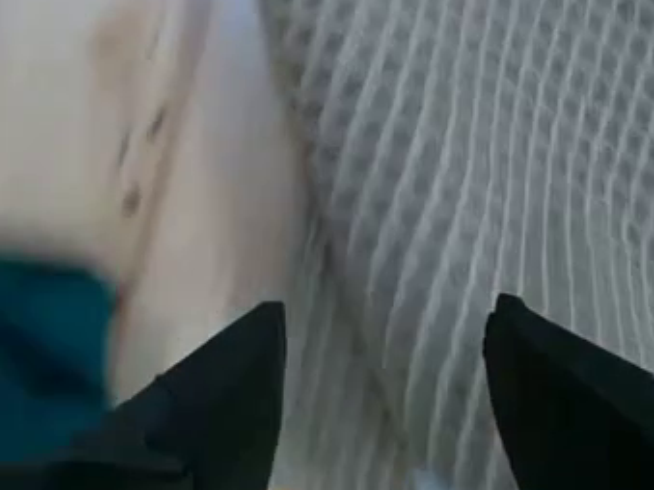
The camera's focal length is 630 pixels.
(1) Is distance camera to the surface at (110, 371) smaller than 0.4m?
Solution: Yes.
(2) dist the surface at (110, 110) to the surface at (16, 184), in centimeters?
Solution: 3.0cm.
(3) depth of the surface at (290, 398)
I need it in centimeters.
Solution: 17.2cm.
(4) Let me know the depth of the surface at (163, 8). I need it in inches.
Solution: 6.2in.
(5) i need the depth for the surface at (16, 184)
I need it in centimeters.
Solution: 15.8cm.
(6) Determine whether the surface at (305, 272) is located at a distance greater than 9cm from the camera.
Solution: Yes.
